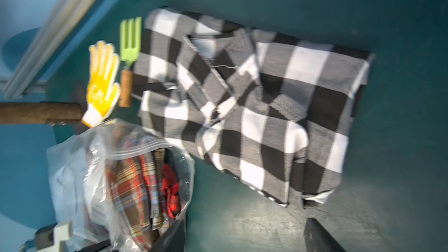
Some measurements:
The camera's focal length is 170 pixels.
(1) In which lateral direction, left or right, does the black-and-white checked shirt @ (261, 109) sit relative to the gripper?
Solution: Pretty sure it's right.
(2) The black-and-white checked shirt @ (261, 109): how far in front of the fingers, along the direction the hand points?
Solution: Around 14.6 centimetres to go.
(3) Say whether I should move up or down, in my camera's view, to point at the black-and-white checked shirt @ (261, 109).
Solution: Head up to aim at the black-and-white checked shirt @ (261, 109).
